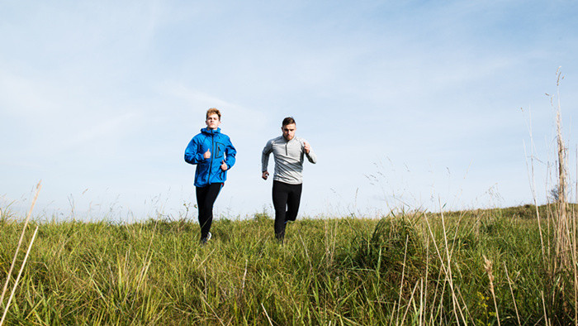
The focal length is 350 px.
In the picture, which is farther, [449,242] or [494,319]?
[449,242]

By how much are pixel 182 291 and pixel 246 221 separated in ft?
17.1

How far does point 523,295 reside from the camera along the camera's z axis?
2459mm

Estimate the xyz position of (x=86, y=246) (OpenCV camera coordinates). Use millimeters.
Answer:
(-2436, 1007, 4164)

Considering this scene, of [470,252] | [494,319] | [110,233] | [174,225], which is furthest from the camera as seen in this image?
[174,225]

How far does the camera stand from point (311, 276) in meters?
2.84

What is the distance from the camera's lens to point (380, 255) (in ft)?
8.92

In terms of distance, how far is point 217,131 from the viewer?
5781 millimetres

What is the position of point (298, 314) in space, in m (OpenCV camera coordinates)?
(0.06, 1.01, 2.30)

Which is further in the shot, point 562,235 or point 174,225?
point 174,225

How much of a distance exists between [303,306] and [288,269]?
713 mm

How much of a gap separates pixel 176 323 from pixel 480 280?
230 cm

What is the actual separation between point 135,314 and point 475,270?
256cm

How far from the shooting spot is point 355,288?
2609 mm

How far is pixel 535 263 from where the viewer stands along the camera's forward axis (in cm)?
336

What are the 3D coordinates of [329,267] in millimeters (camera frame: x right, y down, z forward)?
(353, 903, 2996)

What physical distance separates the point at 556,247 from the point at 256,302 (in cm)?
196

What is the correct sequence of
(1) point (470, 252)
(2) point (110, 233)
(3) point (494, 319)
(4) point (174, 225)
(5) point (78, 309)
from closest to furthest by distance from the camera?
(3) point (494, 319) < (5) point (78, 309) < (1) point (470, 252) < (2) point (110, 233) < (4) point (174, 225)

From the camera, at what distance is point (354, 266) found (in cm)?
299

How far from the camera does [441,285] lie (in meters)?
2.60

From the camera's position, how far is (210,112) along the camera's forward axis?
225 inches

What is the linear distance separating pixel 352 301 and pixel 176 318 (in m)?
1.32

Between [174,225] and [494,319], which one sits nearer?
[494,319]
